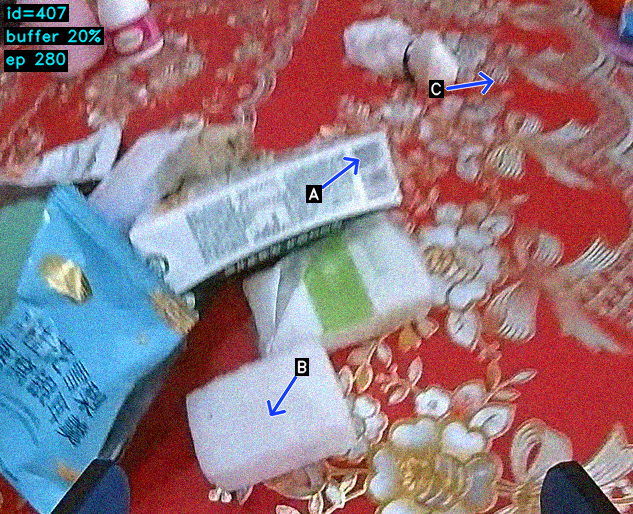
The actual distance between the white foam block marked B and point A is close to 0.11 meters.
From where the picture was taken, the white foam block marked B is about 0.16 meters away.
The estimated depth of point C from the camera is 0.32 meters.
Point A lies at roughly 0.21 meters from the camera.
